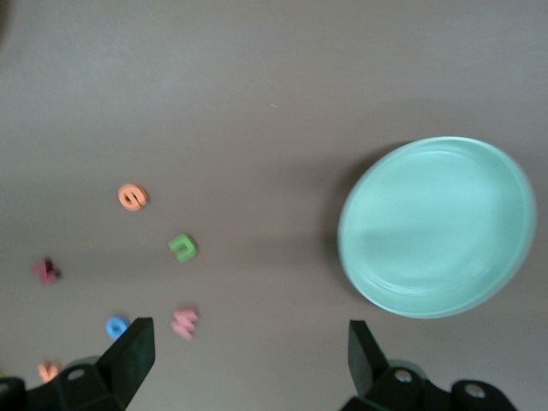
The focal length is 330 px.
[INFO] lens-to-pixel column 380, row 124 distance: 33.3cm
[INFO] pixel column 16, row 87 depth (from camera): 32.1cm
[INFO] depth reading for pixel column 384, row 122: 33.3cm
[INFO] straight-line distance pixel column 478, row 169 to pixel column 471, row 200: 3.4cm
[INFO] pixel column 471, row 200 depth: 35.0cm
[INFO] true distance pixel column 16, row 87 to pixel column 380, row 124: 36.1cm
[INFO] pixel column 41, row 273 depth: 36.2cm
